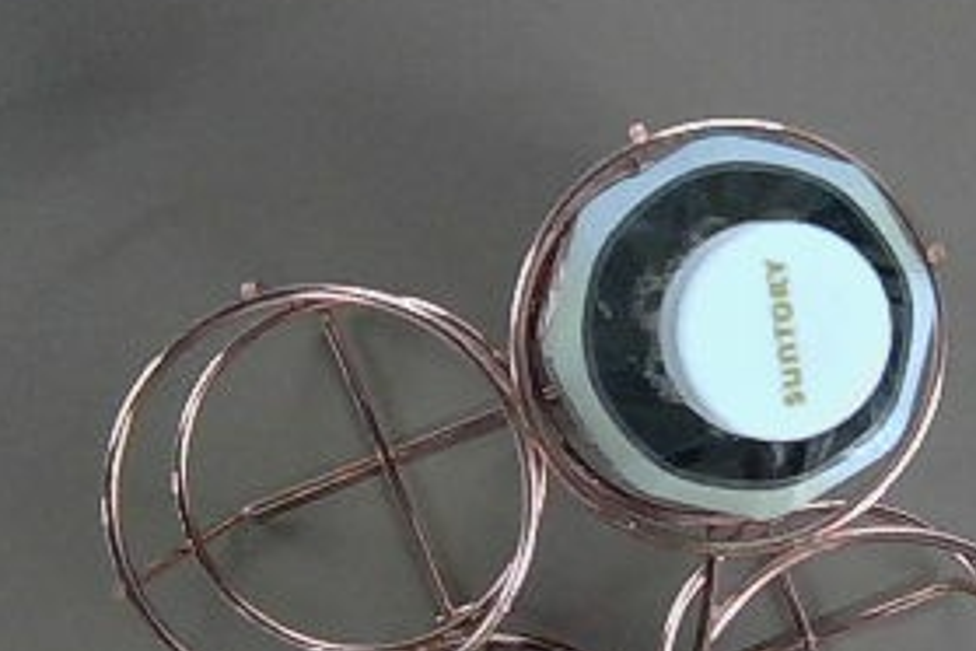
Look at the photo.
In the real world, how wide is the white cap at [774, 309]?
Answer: 3.7 cm
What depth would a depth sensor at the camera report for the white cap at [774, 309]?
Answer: 26.1 cm
